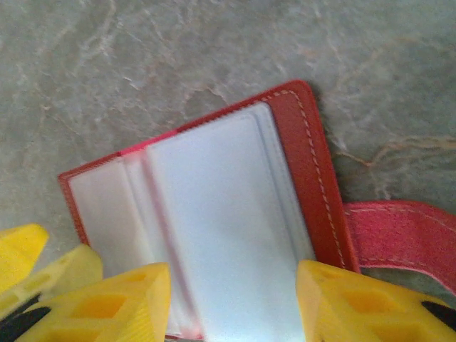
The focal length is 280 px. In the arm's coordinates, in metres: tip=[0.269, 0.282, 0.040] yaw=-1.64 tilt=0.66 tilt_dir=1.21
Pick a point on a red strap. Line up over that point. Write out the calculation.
Red strap: pixel (406, 235)
Going straight down, the gripper lands at: (254, 254)
Error right in the image ≈ 0.046 m
Error up in the image ≈ 0.019 m
Image right, in the arm's axes = (cos(yaw), sin(yaw)) = (cos(-1.64), sin(-1.64)) = (-0.069, -0.998)
Image up, in the arm's axes = (-sin(yaw), cos(yaw)) = (0.998, -0.069)
Move = error right * image right + error up * image up = 0.046 * (-0.069, -0.998) + 0.019 * (0.998, -0.069) = (0.016, -0.047) m
Goal = tip + move = (0.269, 0.282) + (0.016, -0.047) = (0.285, 0.235) m
Length of the move = sqrt(0.016^2 + (-0.047)^2) = 0.050 m
Lined up to begin with (within 0.02 m)? 0.050 >= 0.02, so no
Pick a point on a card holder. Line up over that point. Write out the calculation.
Card holder: pixel (214, 214)
Going straight down, the gripper lands at: (254, 254)
Error right in the image ≈ -0.018 m
Error up in the image ≈ 0.013 m
Image right, in the arm's axes = (cos(yaw), sin(yaw)) = (cos(-1.64), sin(-1.64)) = (-0.069, -0.998)
Image up, in the arm's axes = (-sin(yaw), cos(yaw)) = (0.998, -0.069)
Move = error right * image right + error up * image up = -0.018 * (-0.069, -0.998) + 0.013 * (0.998, -0.069) = (0.014, 0.017) m
Goal = tip + move = (0.269, 0.282) + (0.014, 0.017) = (0.283, 0.299) m
Length of the move = sqrt(0.014^2 + 0.017^2) = 0.022 m
Lined up to begin with (within 0.02 m)? 0.022 >= 0.02, so no
